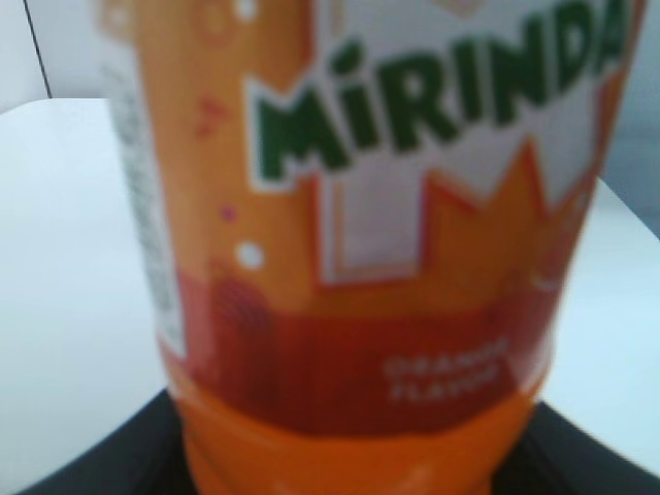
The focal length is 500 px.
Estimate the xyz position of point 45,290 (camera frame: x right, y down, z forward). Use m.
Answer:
(-0.161, 0.032, 0.287)

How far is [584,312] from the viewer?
0.28 metres

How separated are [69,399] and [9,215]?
173mm

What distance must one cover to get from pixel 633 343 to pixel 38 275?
0.33 m

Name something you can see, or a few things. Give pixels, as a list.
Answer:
- label [392, 206]

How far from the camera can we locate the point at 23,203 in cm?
35.5

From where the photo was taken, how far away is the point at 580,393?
0.23m

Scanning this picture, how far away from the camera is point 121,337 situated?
263 millimetres

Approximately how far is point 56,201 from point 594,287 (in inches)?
14.21

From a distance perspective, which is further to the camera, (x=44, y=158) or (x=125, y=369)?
(x=44, y=158)

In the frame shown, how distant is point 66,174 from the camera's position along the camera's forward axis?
0.40 meters

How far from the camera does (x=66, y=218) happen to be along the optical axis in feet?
1.14

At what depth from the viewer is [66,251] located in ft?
1.04

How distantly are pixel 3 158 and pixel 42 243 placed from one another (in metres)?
0.13

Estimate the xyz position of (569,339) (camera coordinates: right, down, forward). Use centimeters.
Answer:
(12.2, 5.5, 26.3)

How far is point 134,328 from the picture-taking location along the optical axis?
26.9 centimetres

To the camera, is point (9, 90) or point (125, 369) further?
point (9, 90)

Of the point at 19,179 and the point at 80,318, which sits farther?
the point at 19,179
